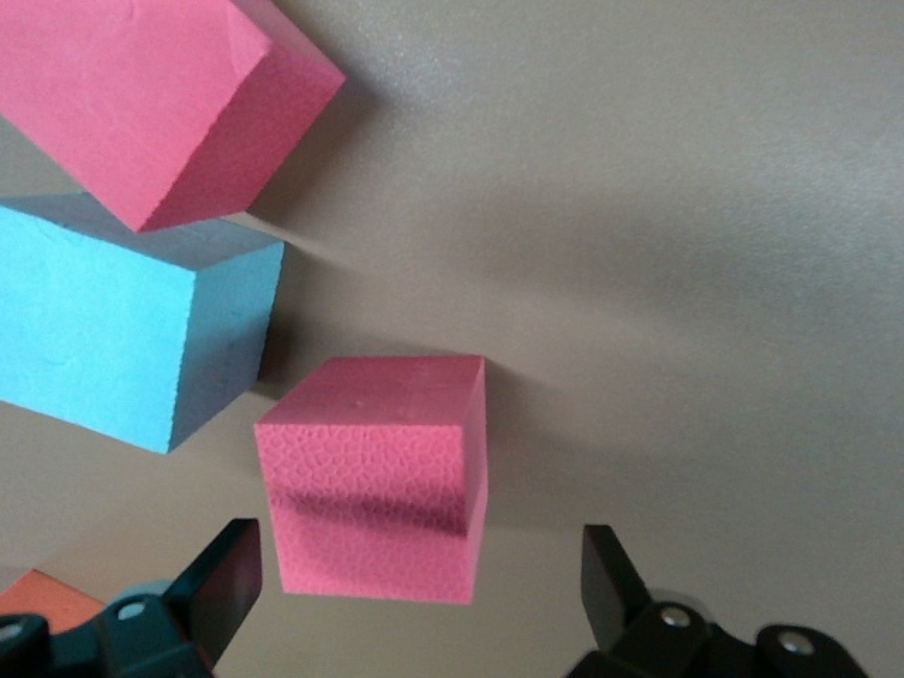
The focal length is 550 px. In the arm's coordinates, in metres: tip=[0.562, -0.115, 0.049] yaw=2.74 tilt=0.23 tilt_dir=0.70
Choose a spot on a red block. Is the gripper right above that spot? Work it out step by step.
Red block: at (372, 451)
Where the gripper would land: (422, 552)
Offset right in the image ≈ -0.013 m
Offset up in the image ≈ 0.035 m
Image right, in the arm's axes = (cos(yaw), sin(yaw)) = (cos(2.74), sin(2.74)) = (-0.920, 0.391)
Image up, in the arm's axes = (-sin(yaw), cos(yaw)) = (-0.391, -0.920)
Move = offset right × image right + offset up × image up = -0.013 × (-0.920, 0.391) + 0.035 × (-0.391, -0.920) = (-0.002, -0.037) m
New position = tip + move = (0.562, -0.115) + (-0.002, -0.037) = (0.560, -0.152) m
Distance to move = √((-0.002)² + (-0.037)²) = 0.037 m
Lined up (within 0.02 m)? 0.037 ≥ 0.02, so no
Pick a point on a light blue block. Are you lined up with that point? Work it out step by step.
Light blue block: at (133, 332)
Where the gripper would land: (422, 552)
Offset right in the image ≈ -0.077 m
Offset up in the image ≈ 0.069 m
Image right, in the arm's axes = (cos(yaw), sin(yaw)) = (cos(2.74), sin(2.74)) = (-0.920, 0.391)
Image up, in the arm's axes = (-sin(yaw), cos(yaw)) = (-0.391, -0.920)
Move = offset right × image right + offset up × image up = -0.077 × (-0.920, 0.391) + 0.069 × (-0.391, -0.920) = (0.044, -0.094) m
New position = tip + move = (0.562, -0.115) + (0.044, -0.094) = (0.606, -0.209) m
Distance to move = √(0.044² + (-0.094)²) = 0.104 m
Lined up (within 0.02 m)? 0.104 ≥ 0.02, so no
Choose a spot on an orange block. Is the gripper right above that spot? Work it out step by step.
Orange block: at (36, 593)
Where the gripper would land: (422, 552)
Offset right in the image ≈ -0.198 m
Offset up in the image ≈ -0.076 m
Image right, in the arm's axes = (cos(yaw), sin(yaw)) = (cos(2.74), sin(2.74)) = (-0.920, 0.391)
Image up, in the arm's axes = (-sin(yaw), cos(yaw)) = (-0.391, -0.920)
Move = offset right × image right + offset up × image up = -0.198 × (-0.920, 0.391) + (-0.076) × (-0.391, -0.920) = (0.212, -0.007) m
New position = tip + move = (0.562, -0.115) + (0.212, -0.007) = (0.774, -0.122) m
Distance to move = √(0.212² + (-0.007)²) = 0.212 m
Lined up (within 0.02 m)? 0.212 ≥ 0.02, so no
